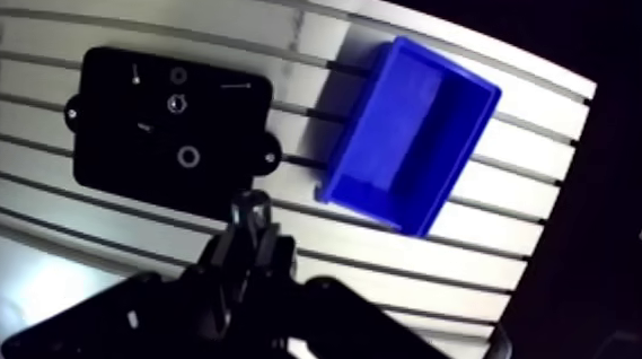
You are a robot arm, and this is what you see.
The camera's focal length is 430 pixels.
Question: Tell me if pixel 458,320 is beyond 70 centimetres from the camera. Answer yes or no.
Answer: No.

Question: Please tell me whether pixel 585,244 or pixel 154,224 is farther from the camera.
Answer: Comparing pixel 154,224 and pixel 585,244, the more distant object is pixel 585,244.

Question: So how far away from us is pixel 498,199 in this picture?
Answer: From the lens, pixel 498,199 is about 45.0 centimetres away.

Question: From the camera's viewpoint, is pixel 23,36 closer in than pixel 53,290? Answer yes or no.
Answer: Yes.

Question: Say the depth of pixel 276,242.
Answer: The depth of pixel 276,242 is 16.3 centimetres.

